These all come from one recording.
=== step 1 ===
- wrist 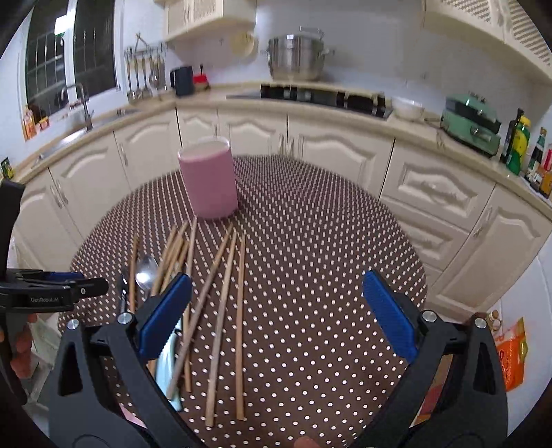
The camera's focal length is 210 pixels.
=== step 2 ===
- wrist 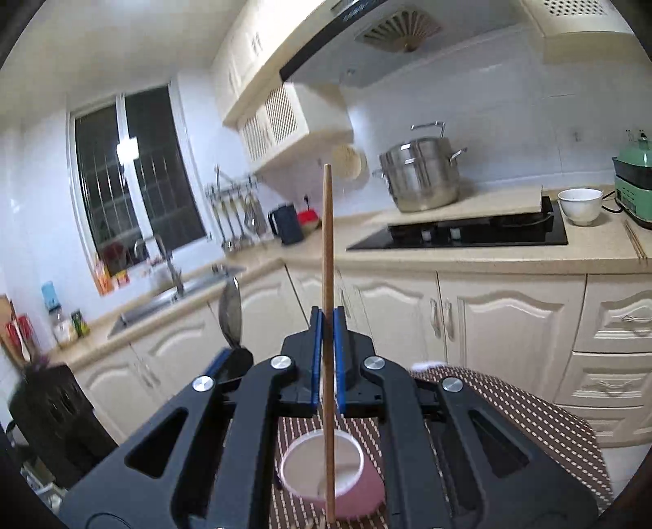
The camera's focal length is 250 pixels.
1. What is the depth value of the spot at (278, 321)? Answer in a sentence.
The estimated depth of the spot at (278, 321) from the camera is 1228 millimetres.
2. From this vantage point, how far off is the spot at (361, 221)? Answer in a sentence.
The distance between the lens and the spot at (361, 221) is 1453 millimetres.
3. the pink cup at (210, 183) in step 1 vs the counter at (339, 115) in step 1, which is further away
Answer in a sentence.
Between the counter at (339, 115) in step 1 and the pink cup at (210, 183) in step 1, the one that lies farther from the camera is the counter.
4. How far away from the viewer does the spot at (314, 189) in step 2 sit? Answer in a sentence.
Seen from the camera, the spot at (314, 189) in step 2 lies at a depth of 1762 millimetres.
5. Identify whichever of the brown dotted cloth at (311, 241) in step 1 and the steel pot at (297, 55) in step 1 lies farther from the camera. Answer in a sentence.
Between the steel pot at (297, 55) in step 1 and the brown dotted cloth at (311, 241) in step 1, the one that lies farther from the camera is the steel pot.
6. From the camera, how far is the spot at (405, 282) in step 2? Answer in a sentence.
Measured from the camera, the spot at (405, 282) in step 2 is 717 millimetres away.
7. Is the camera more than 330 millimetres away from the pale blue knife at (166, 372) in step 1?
No.
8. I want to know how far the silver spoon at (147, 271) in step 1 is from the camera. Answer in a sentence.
In camera coordinates, the silver spoon at (147, 271) in step 1 has a depth of 226 millimetres.
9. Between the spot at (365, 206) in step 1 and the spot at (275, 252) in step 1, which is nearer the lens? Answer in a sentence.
Comparing the spot at (275, 252) in step 1 with the spot at (365, 206) in step 1, the nearer to the camera is the spot at (275, 252) in step 1.
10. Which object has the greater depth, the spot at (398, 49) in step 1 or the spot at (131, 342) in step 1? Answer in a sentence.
Out of the spot at (398, 49) in step 1 and the spot at (131, 342) in step 1, the one further from the camera is the spot at (398, 49) in step 1.
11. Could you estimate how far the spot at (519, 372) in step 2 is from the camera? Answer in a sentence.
Seen from the camera, the spot at (519, 372) in step 2 lies at a depth of 490 millimetres.
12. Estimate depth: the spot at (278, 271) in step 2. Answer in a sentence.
From the look of it, the spot at (278, 271) in step 2 is 1236 millimetres from the camera.
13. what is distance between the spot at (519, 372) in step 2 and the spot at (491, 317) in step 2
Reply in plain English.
Straight-line distance, the spot at (519, 372) in step 2 to the spot at (491, 317) in step 2: 214 millimetres.
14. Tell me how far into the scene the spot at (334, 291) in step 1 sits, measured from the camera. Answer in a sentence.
The distance from the camera to the spot at (334, 291) in step 1 is 230 millimetres.
